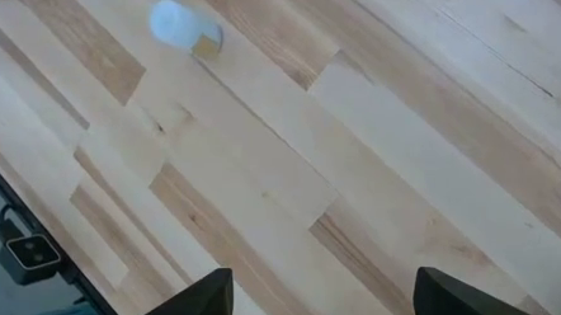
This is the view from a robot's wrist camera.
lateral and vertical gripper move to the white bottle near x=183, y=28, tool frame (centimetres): 9.4 left, then 8.1 up
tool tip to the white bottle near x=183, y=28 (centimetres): 28.8
